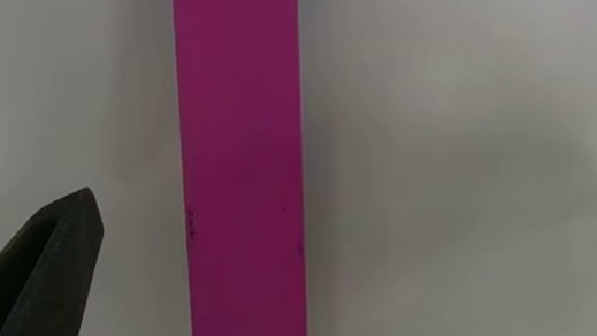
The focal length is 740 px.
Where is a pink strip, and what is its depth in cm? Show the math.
Location: (243, 215)
Edges: (185, 215), (303, 210)
Size in pixels = sqrt((303 - 185)^2 + (215 - 210)^2) = 118 px
Actual size ≈ 1.9 cm
Distance from the camera = focal length * actual size / size in pixels = 740 * 1.9 / 118 = 11.9 cm
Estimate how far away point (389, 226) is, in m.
0.137
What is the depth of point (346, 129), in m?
0.134
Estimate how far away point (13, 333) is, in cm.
8.8
